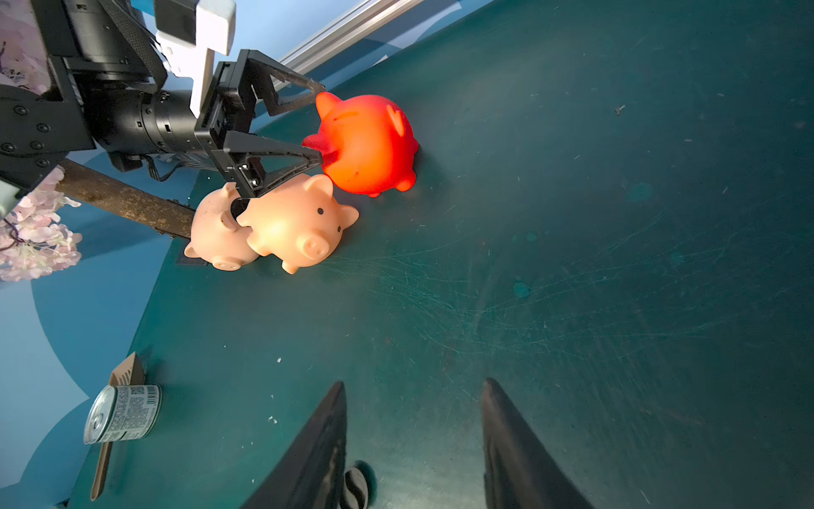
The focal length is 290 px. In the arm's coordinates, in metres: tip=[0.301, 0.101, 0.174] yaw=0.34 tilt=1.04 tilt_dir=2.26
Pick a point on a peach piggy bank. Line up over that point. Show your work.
Peach piggy bank: pixel (298, 221)
Spot straight below the gripper: (514, 401)
Gap right in the picture ≈ -0.194 m
Gap up in the picture ≈ 0.164 m
Picture right, in the arm's axes = (cos(yaw), sin(yaw)) = (cos(0.34), sin(0.34)) = (0.943, 0.333)
Picture up, in the arm's axes = (-sin(yaw), cos(yaw)) = (-0.333, 0.943)
Move = gap right × picture right + gap up × picture up = -0.194 × (0.943, 0.333) + 0.164 × (-0.333, 0.943) = (-0.238, 0.090) m
Target = tip + move = (0.301, 0.101) + (-0.238, 0.090) = (0.063, 0.191) m
Length of the move = √((-0.238)² + 0.090²) = 0.254 m
Already lined up (within 0.02 m)? 0.254 ≥ 0.02, so no
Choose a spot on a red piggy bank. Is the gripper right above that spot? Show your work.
Red piggy bank: pixel (366, 142)
Spot straight below the gripper: (514, 401)
Gap right in the picture ≈ -0.102 m
Gap up in the picture ≈ 0.229 m
Picture right, in the arm's axes = (cos(yaw), sin(yaw)) = (cos(0.34), sin(0.34)) = (0.943, 0.333)
Picture up, in the arm's axes = (-sin(yaw), cos(yaw)) = (-0.333, 0.943)
Move = gap right × picture right + gap up × picture up = -0.102 × (0.943, 0.333) + 0.229 × (-0.333, 0.943) = (-0.172, 0.182) m
Target = tip + move = (0.301, 0.101) + (-0.172, 0.182) = (0.129, 0.283) m
Length of the move = √((-0.172)² + 0.182²) = 0.250 m
Lined up (within 0.02 m)? 0.250 ≥ 0.02, so no
